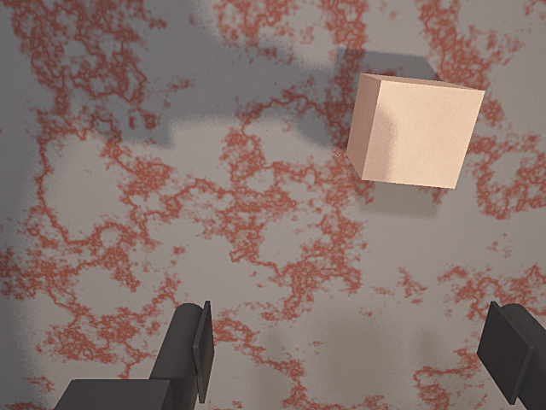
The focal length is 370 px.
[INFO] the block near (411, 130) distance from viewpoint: 6.0 in
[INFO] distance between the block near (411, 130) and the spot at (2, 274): 9.9 in
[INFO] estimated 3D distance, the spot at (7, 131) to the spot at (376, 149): 7.5 in
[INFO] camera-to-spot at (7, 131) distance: 7.7 in
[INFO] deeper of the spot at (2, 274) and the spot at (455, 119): The spot at (2, 274)
